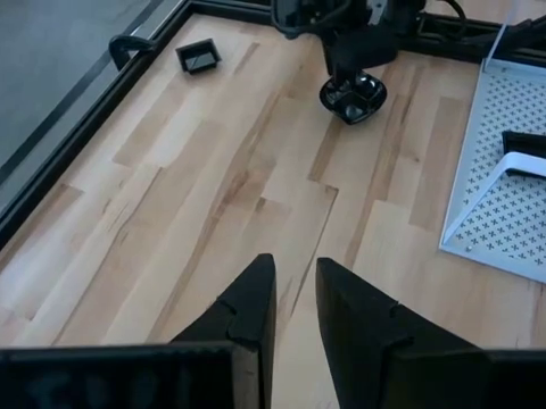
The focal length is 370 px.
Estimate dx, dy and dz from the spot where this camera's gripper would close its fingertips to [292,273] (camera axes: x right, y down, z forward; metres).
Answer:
(0.014, 0.055, 0.295)

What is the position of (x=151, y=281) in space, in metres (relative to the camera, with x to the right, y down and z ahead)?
(-0.137, 0.086, 0.410)

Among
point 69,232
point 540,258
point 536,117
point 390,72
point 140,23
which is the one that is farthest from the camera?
point 140,23

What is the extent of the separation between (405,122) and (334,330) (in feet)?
1.542

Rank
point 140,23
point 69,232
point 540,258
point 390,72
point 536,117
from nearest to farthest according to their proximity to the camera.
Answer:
1. point 540,258
2. point 69,232
3. point 536,117
4. point 390,72
5. point 140,23

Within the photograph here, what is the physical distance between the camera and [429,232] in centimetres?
41.8

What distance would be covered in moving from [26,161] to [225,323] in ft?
6.389

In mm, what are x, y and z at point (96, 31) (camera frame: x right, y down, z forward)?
(-1020, -1000, 2090)

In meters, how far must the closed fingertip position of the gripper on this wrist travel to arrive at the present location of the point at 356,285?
0.027

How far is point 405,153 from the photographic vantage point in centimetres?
47.5

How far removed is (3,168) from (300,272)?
5.816 feet

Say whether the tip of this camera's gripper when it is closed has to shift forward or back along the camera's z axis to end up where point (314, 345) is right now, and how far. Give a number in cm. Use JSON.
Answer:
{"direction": "forward", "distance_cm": 25.5}

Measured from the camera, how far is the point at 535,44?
541 millimetres

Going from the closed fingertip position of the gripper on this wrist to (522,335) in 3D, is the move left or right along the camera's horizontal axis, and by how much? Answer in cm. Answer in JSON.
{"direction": "right", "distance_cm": 23.3}

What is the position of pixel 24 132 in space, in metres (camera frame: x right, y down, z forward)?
(-1.200, -0.349, 1.737)

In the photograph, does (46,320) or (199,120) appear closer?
(46,320)

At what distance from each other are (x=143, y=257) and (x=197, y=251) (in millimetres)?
64

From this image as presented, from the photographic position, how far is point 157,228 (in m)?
0.443

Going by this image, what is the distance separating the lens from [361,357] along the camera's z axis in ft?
0.229

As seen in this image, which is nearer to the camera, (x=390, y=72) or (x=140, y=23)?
(x=390, y=72)

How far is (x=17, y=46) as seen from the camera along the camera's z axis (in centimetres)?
208.3

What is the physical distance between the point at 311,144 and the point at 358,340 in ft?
1.433

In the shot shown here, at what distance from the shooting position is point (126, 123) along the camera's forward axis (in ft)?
1.761

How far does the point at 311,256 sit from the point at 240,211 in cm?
10.2

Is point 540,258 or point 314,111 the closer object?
point 540,258

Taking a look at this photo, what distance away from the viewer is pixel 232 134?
1.680 ft

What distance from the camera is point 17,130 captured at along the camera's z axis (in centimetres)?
174.9
